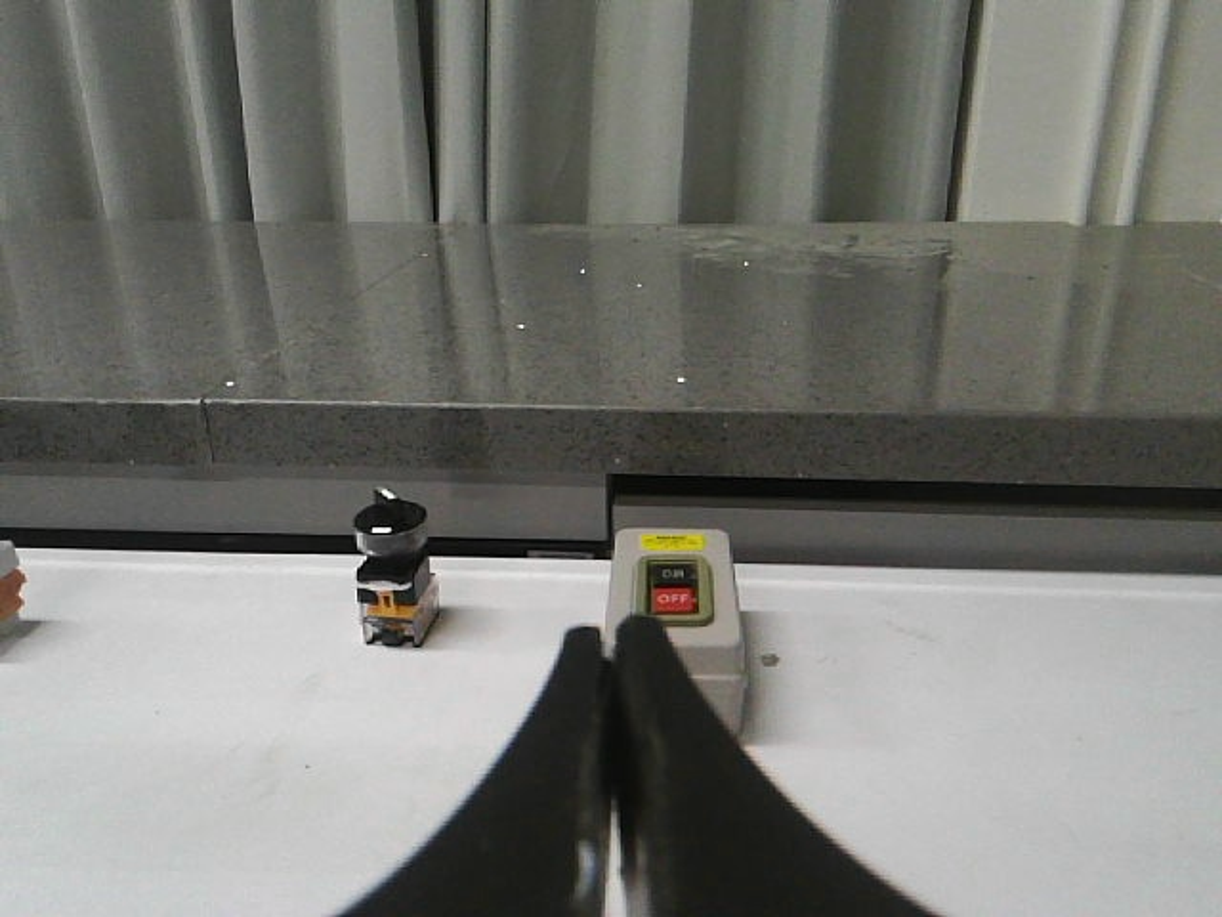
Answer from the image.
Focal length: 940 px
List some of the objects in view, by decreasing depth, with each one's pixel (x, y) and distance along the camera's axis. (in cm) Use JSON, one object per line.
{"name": "gray curtain", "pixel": [577, 111], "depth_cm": 110.1}
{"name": "gray box", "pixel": [713, 652], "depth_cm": 37.9}

